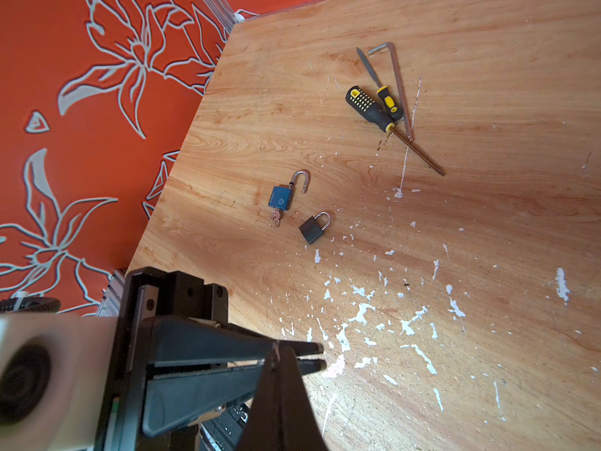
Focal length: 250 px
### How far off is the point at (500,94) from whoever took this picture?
33.1cm.

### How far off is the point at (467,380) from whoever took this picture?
27.6cm.

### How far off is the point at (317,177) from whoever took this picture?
42.4cm.

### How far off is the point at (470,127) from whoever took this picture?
33.8cm.

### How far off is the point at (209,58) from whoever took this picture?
70.0cm.

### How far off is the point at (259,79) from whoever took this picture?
56.7cm.

